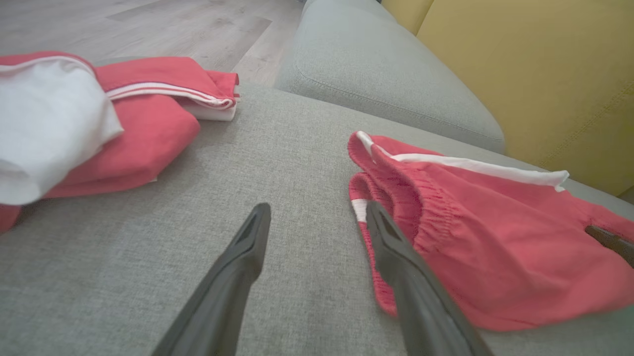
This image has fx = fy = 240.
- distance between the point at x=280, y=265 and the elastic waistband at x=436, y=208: 96 millimeters.
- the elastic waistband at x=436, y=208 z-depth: 138 millimeters.
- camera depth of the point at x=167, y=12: 1439 millimeters.
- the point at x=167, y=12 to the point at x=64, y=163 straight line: 1900 millimeters.
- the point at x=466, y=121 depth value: 529 millimeters.
